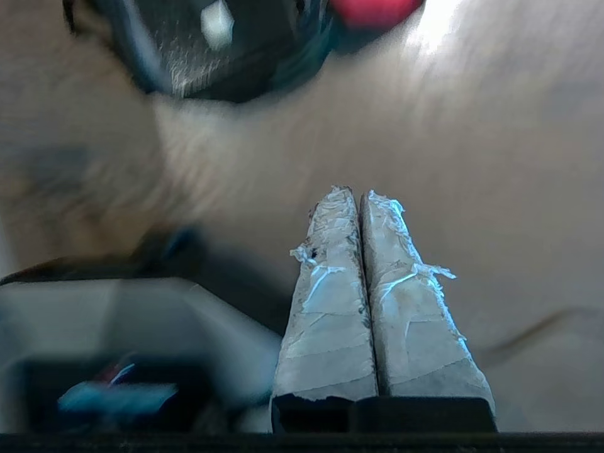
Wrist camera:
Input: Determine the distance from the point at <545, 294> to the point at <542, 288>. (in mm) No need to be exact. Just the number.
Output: 11
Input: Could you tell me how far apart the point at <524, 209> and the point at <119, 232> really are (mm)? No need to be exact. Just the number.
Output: 636
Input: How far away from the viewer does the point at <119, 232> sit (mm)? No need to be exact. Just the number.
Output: 695
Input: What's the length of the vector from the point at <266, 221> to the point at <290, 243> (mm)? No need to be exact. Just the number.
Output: 52
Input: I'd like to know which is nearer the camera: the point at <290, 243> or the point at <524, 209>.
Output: point at <524, 209>
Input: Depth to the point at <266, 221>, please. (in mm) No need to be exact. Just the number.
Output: 636
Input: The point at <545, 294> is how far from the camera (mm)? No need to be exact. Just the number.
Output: 580
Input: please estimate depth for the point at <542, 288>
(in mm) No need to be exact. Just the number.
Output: 579
